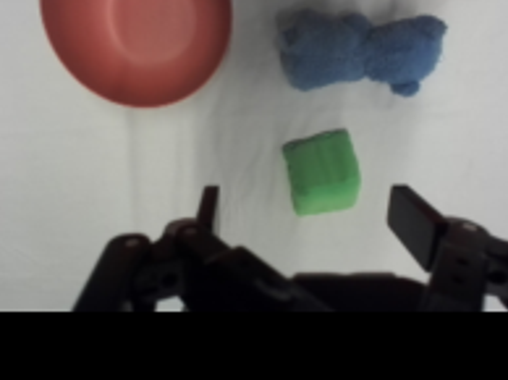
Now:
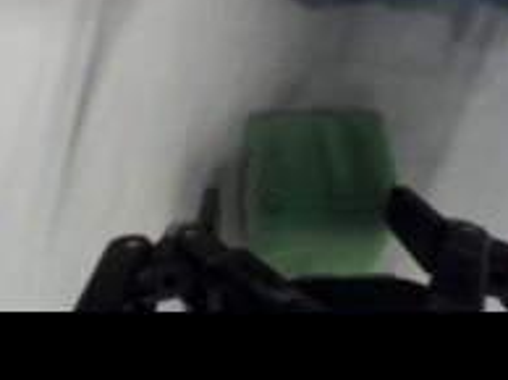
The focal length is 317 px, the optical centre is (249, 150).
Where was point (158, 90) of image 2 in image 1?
[237, 144]
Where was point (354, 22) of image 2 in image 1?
[325, 91]
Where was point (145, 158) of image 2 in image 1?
[237, 176]
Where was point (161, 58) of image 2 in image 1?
[235, 130]
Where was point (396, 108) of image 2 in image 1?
[354, 127]
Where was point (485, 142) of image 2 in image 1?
[402, 132]
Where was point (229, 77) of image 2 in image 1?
[269, 131]
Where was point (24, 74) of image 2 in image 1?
[173, 152]
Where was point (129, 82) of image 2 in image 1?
[222, 144]
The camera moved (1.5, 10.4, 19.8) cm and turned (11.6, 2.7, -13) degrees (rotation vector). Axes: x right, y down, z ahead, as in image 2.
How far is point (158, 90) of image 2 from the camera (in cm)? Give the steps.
Same point in image 1: (237, 144)
Lens distortion: small
With the camera's turn undone = (237, 144) rotated by (-11.6, -2.7, 13) degrees = (216, 204)
Disparity in y = 204 - 90 = 114 px
Pixels from centre = 204 - 150 = 54 px
Depth = (focal length * move down - pixels from centre * move ahead) / disparity = (317 * 10.4 - 54 * 19.8) / 114 = (3296.8 - 1069.2) / 114 = 2227.6 / 114 = 19.5 cm
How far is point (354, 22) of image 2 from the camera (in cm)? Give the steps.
Same point in image 1: (325, 91)
Lens distortion: small
With the camera's turn undone = (325, 91) rotated by (-11.6, -2.7, 13) degrees = (313, 172)
Disparity in y = 172 - 22 = 150 px
Pixels from centre = 172 - 150 = 22 px
Depth = (focal length * move down - pixels from centre * move ahead) / disparity = (317 * 10.4 - 22 * 19.8) / 150 = (3296.8 - 435.6) / 150 = 2861.2 / 150 = 19.1 cm
